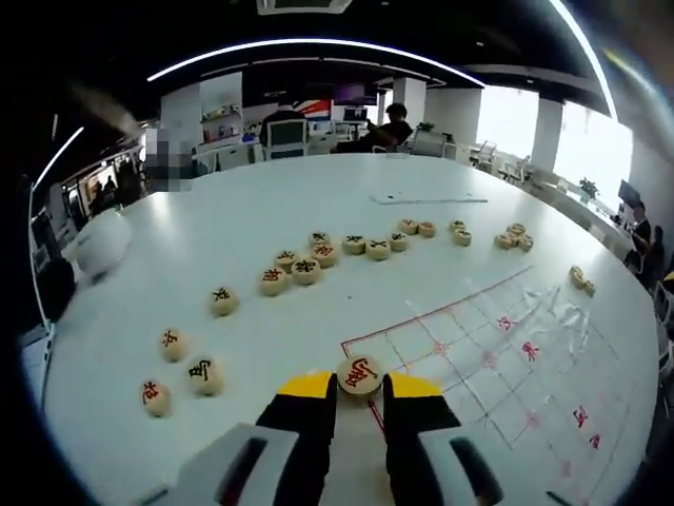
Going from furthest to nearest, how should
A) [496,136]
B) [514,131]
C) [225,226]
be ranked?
[496,136]
[514,131]
[225,226]

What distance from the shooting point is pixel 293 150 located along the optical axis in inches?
85.61

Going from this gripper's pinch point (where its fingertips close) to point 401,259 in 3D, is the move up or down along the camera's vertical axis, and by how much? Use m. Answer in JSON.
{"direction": "up", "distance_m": 0.065}

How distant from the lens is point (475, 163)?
354.7 centimetres

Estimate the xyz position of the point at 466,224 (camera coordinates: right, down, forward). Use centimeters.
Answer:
(18.1, -8.0, 31.8)

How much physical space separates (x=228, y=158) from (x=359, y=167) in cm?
255.7

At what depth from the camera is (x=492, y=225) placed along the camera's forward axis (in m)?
0.327

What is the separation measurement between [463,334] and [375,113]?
6.413m

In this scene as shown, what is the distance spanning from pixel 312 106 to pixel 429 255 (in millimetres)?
6065

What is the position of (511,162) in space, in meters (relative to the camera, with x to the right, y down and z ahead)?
(3.223, -2.259, 3.255)

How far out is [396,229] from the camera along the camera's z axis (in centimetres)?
28.9

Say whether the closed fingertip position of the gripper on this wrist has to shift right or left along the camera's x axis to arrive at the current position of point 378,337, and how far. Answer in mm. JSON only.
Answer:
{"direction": "right", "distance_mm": 21}

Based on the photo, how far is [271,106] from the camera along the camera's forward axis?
153.98 inches

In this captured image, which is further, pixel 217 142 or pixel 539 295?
pixel 217 142

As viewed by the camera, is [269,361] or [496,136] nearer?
[269,361]

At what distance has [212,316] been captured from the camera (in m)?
0.160

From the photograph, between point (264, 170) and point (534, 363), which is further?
point (264, 170)

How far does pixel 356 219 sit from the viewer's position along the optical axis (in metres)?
0.307

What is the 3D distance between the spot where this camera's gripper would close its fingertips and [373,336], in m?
0.036

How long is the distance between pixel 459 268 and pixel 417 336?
4.37 inches

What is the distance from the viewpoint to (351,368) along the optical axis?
123 mm

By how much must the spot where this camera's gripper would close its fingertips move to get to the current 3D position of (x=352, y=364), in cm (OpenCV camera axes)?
(0.2, 0.4, 0.1)

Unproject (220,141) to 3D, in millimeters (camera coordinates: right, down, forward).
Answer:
(-2072, -2059, 2553)

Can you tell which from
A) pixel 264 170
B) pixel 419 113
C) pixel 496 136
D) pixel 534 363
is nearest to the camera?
pixel 534 363

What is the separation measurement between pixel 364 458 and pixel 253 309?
0.140 m

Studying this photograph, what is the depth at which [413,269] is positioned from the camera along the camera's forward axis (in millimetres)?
220

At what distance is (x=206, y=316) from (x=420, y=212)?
1.074ft
